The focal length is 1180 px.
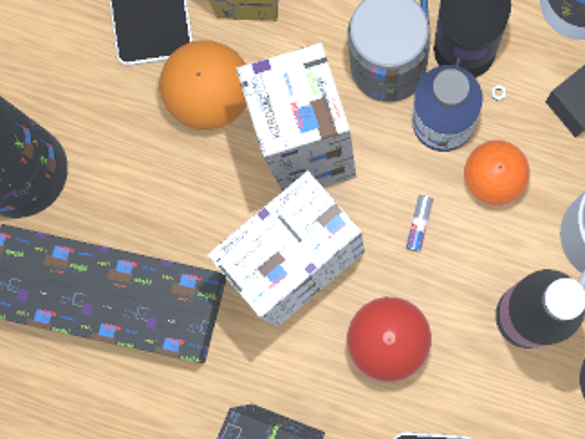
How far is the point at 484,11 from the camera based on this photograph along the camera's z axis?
93.4 cm

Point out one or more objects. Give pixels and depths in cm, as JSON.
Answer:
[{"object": "block", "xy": [582, 100], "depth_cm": 104.6}]

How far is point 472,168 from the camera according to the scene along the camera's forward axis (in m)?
1.044

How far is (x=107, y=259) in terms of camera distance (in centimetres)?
106.6

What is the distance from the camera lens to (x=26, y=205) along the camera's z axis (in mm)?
1072

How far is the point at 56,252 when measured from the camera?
3.511 ft

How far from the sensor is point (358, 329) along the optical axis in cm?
102.0

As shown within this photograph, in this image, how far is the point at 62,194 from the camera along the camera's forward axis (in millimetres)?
1116

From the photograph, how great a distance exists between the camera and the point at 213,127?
1072 millimetres
